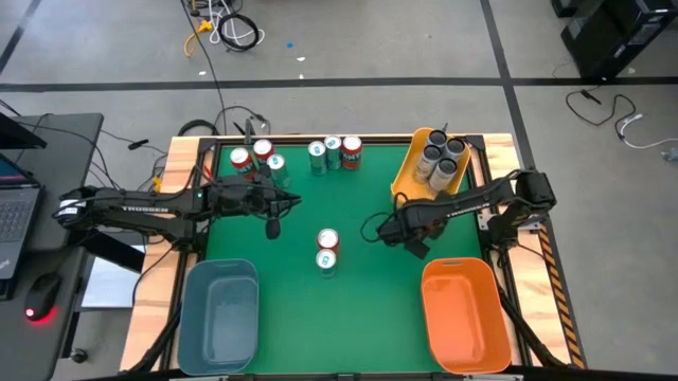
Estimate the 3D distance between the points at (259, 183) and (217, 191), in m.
0.101
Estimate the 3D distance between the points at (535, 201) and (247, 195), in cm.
63.0
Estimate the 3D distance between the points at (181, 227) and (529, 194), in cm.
83.5
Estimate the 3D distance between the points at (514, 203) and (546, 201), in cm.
6.3
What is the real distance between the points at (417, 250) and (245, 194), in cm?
46.9
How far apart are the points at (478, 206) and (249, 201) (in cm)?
51.4
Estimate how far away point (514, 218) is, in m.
0.793
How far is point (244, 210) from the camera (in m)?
0.811
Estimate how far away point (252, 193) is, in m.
0.813
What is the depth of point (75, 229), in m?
0.726
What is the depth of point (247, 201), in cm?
81.1
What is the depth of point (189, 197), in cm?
77.0
